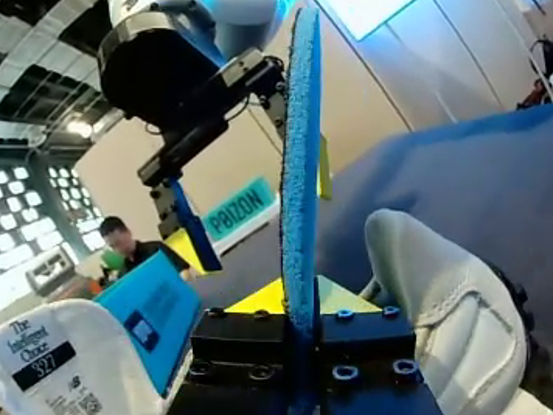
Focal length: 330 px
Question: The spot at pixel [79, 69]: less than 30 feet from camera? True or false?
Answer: True.

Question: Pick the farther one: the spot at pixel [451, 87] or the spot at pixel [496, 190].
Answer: The spot at pixel [451, 87].

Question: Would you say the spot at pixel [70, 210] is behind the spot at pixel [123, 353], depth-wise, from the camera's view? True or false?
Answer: True.

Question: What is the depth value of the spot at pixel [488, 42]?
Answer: 6.3 feet.

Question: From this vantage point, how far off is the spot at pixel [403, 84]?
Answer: 6.7 feet.

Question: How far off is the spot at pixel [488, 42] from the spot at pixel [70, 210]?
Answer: 26.3 feet.

